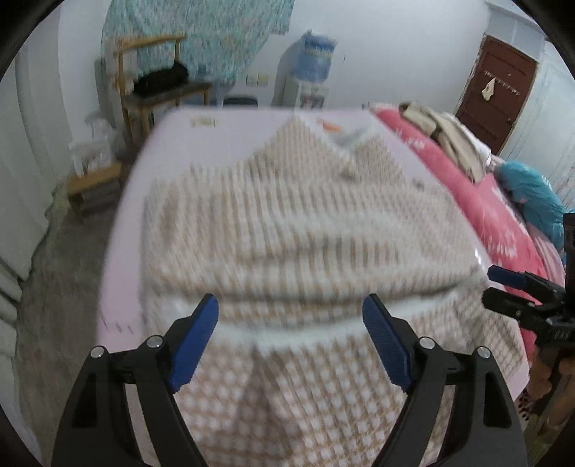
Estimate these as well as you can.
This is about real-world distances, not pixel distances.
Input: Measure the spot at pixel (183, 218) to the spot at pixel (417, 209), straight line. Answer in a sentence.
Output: A string stretched from the spot at pixel (183, 218) to the spot at pixel (417, 209) would measure 30.2 centimeters.
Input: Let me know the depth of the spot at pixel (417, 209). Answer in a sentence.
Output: In camera coordinates, the spot at pixel (417, 209) has a depth of 28.0 centimeters.
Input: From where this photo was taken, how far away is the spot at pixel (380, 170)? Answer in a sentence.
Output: The spot at pixel (380, 170) has a depth from the camera of 33.1 centimeters.
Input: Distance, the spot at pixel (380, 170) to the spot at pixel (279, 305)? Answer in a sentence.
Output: The straight-line distance between the spot at pixel (380, 170) and the spot at pixel (279, 305) is 28.2 centimeters.
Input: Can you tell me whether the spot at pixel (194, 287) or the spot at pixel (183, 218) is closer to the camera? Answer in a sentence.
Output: Between the spot at pixel (194, 287) and the spot at pixel (183, 218), the one that comes first in depth is the spot at pixel (194, 287).
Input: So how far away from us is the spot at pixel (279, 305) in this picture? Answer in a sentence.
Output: The spot at pixel (279, 305) has a depth from the camera of 17.8 centimeters.
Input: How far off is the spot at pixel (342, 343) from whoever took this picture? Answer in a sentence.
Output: The depth of the spot at pixel (342, 343) is 16.3 centimeters.
